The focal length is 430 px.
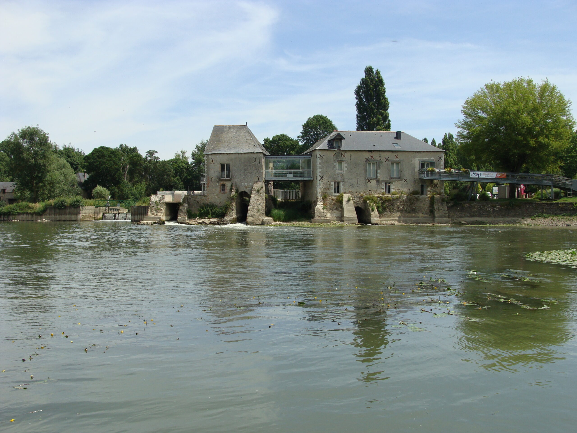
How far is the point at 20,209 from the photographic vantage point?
4691cm

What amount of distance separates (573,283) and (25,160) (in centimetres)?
5289

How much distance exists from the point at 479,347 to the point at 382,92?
165 ft

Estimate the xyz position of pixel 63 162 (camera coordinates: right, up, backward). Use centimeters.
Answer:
(-2790, 675, -5381)

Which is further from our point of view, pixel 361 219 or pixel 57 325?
pixel 361 219

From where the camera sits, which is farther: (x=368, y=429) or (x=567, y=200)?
(x=567, y=200)

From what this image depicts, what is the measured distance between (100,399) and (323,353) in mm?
3047

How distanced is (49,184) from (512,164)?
1960 inches

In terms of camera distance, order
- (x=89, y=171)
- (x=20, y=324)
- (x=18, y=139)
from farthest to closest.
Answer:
(x=89, y=171), (x=18, y=139), (x=20, y=324)

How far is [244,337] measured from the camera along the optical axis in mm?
7141

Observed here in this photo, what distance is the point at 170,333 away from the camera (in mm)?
7352

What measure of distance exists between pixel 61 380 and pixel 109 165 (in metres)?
62.9

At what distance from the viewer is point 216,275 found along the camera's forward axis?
13.2 metres

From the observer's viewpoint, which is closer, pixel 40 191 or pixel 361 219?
pixel 361 219

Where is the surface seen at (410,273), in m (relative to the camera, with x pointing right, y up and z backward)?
(3.77, -1.77, -13.41)

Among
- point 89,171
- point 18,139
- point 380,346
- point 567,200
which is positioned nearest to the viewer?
point 380,346

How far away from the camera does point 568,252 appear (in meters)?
17.3

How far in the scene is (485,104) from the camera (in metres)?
41.1

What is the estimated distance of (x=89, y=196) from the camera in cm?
6531

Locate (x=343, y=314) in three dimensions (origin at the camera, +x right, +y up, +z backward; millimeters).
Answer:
(1078, -1925, -8492)

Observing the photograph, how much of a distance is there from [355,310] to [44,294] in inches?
292

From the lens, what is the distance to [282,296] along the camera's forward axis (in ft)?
33.8

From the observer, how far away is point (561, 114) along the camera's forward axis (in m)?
39.1
